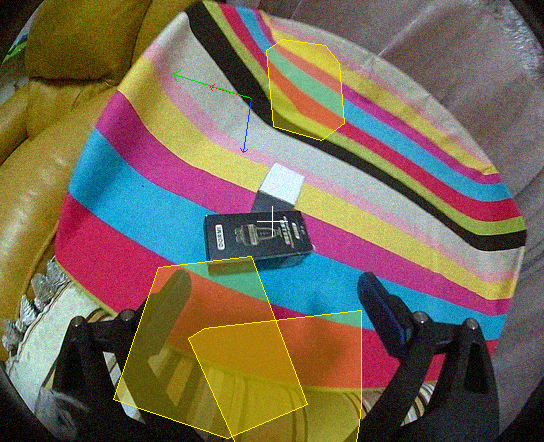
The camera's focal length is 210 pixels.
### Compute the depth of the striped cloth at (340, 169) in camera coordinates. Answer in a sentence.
It's roughly 29.4 cm from the lens.

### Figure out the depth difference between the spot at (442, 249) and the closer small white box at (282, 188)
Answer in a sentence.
That's about 10.2 cm.

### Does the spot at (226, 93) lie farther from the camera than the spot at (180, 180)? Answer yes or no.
yes

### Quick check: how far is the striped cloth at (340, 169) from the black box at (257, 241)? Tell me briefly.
roughly 19.8 cm

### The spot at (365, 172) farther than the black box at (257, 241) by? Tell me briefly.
Around 16.1 cm deeper.

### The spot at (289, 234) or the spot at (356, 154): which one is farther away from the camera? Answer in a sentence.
My answer is the spot at (356, 154).

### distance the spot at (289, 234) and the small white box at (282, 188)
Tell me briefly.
Approximately 4.2 cm.

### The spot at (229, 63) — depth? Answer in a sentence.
I'd say 23.1 cm.

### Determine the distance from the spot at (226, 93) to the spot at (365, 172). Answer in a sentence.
They're about 24.2 cm apart.

